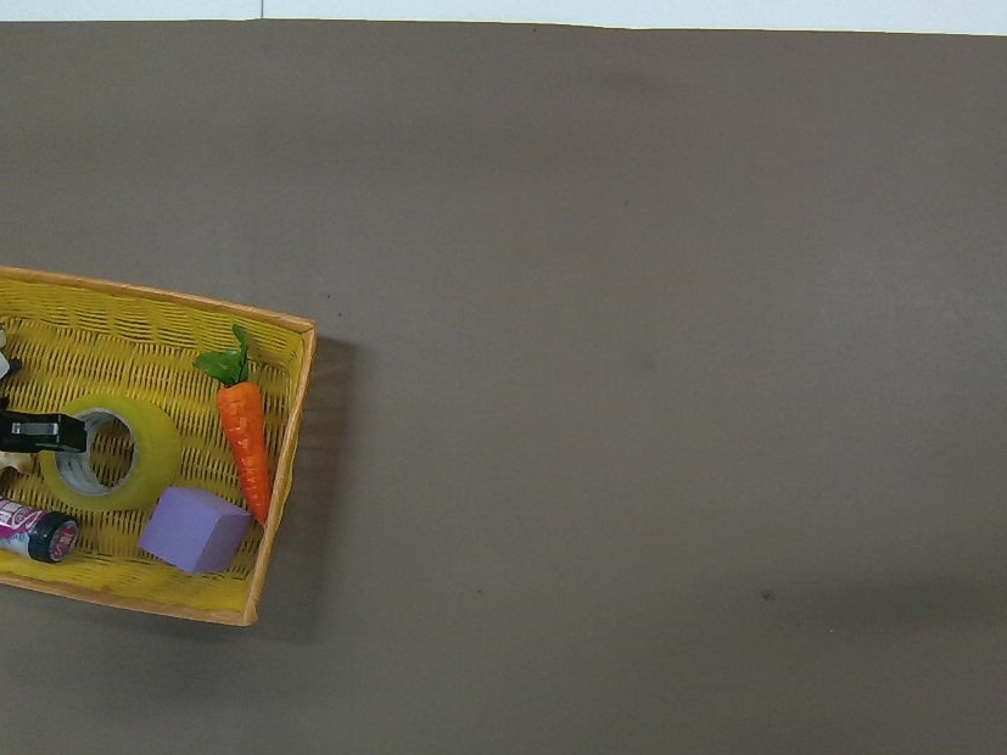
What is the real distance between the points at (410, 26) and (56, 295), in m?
0.45
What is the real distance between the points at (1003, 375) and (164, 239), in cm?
88.0
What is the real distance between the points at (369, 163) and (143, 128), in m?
0.24
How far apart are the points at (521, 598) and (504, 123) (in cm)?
49.4
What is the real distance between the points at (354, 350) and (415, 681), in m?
0.34
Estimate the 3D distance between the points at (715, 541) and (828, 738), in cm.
22.1
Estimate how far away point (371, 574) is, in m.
0.84
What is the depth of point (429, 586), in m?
0.84
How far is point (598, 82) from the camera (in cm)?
88.3
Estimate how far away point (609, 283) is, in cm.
86.3
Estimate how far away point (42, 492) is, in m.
0.83
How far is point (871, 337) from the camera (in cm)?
85.9
